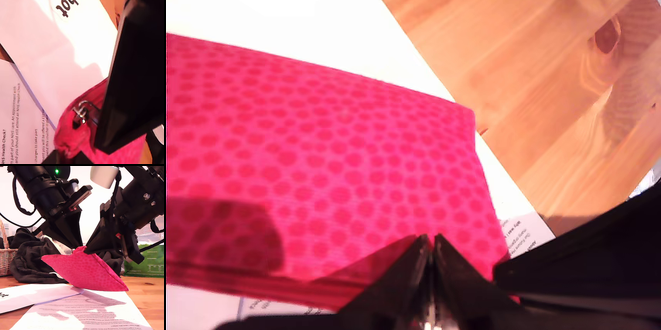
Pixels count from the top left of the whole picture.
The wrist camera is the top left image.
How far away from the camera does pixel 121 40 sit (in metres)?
0.109

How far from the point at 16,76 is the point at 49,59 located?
5.1 cm

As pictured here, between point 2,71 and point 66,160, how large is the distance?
154mm

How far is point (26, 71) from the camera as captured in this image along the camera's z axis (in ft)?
0.903

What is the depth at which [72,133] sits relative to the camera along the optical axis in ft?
0.435

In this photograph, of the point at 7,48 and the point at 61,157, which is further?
the point at 7,48

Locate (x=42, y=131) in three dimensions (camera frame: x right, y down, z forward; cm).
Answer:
(-3.8, 4.8, 26.4)

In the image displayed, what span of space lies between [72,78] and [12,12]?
0.096 metres

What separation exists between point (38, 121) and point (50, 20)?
12.7cm

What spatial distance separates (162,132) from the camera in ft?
1.203

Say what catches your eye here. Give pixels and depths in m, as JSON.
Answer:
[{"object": "white sheet", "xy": [47, 32], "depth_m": 0.317}]

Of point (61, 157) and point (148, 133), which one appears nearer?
point (61, 157)

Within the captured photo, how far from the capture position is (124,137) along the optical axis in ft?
0.459

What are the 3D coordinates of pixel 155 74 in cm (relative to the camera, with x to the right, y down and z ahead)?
(3.0, -0.3, 11.9)

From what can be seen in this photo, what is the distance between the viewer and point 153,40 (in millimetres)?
108

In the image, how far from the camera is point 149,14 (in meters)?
0.097

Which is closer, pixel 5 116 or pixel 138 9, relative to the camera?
pixel 138 9

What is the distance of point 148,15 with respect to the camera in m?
0.097
